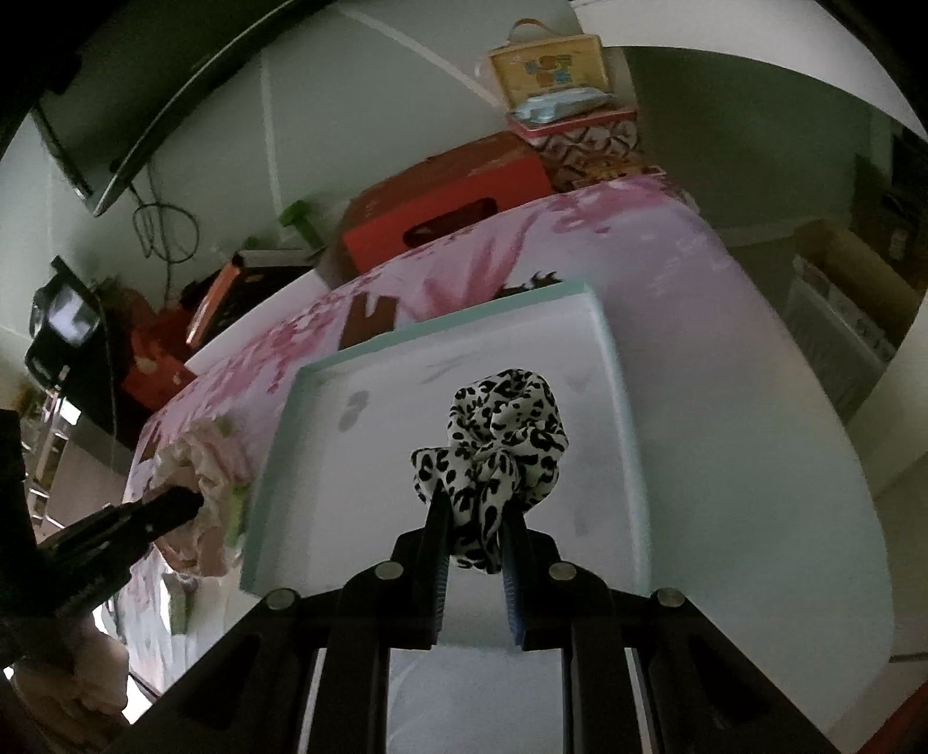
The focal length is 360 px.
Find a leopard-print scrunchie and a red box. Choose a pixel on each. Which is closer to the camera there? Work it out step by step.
Leopard-print scrunchie: at (507, 438), depth ~ 13.0 cm
Red box: at (449, 192), depth ~ 45.6 cm
Comparison: 13.0 < 45.6
Closer to the camera: leopard-print scrunchie
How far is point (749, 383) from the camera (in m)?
0.180
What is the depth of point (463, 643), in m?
0.171
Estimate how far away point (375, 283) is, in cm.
43.1
